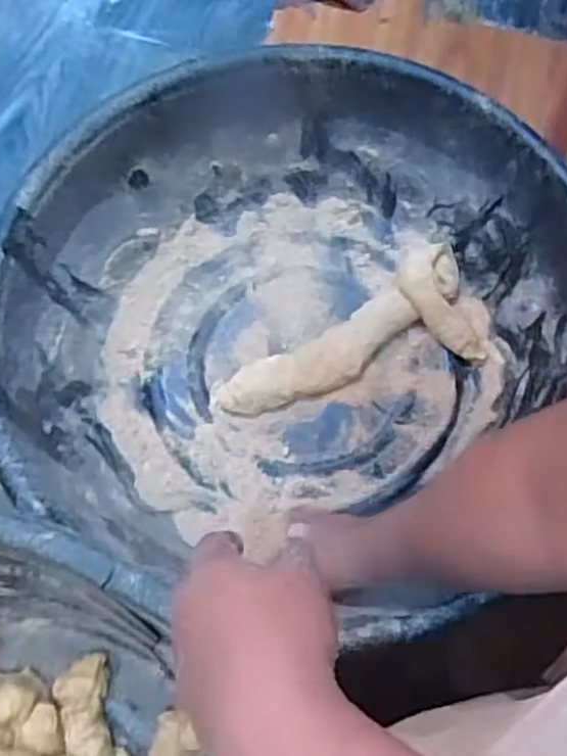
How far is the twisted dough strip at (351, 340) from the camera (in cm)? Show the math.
Edge pixels: (213, 403), (485, 338)
Real span ≈ 29.2 cm
Span in the image = √((485 − 213)² + (403 − 338)²) = 280 px
Focal length ≈ 730 px
Depth = focal length × real span / span in the image = 730 × 29.2 / 280 = 76.1 cm
